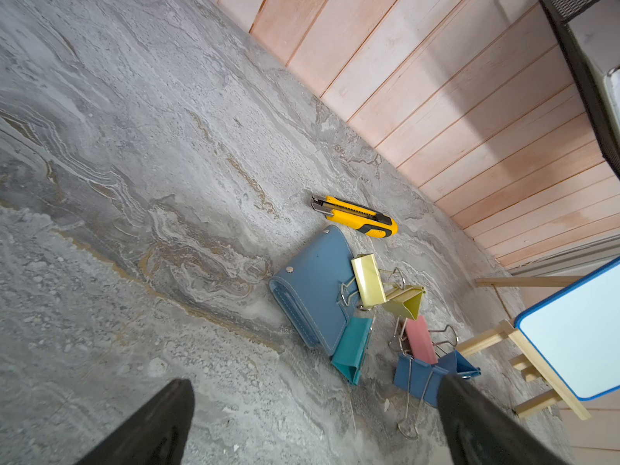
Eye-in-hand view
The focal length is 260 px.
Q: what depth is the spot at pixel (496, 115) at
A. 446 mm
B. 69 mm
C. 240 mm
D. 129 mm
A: A
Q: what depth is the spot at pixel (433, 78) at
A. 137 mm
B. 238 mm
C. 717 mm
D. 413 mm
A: D
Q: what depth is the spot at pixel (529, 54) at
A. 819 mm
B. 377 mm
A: B
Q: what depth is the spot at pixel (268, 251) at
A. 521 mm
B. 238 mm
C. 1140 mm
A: B
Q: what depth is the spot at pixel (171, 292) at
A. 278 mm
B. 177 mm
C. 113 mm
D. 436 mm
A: B
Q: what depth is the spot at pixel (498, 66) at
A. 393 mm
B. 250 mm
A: A
